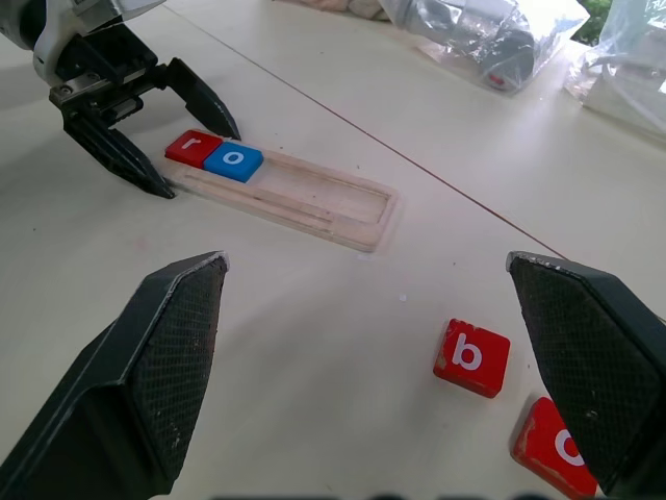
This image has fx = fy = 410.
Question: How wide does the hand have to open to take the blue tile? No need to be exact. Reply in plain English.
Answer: About 3cm, judging by the image.

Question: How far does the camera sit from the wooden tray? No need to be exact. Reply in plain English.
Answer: Somewhere near 26cm.

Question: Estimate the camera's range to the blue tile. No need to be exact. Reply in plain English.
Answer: Roughly 27cm from the viewpoint.

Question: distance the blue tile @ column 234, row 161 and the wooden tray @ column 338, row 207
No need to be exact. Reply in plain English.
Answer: 7cm or so.

